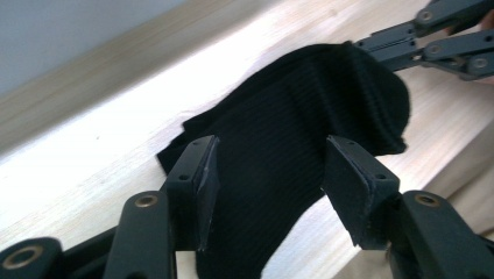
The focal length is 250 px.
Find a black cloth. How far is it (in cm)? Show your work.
Pixel: (324, 92)
Opposite edges: (228, 96), (317, 198)
Span in the image = √((317 − 228)² + (198 − 96)²) = 135 px
Actual span ≈ 7.8 cm
Depth = focal length × actual span ÷ span in the image = 250 × 7.8 ÷ 135 = 14.4 cm
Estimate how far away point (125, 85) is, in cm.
14.0
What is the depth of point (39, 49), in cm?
12.9
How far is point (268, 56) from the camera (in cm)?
16.4
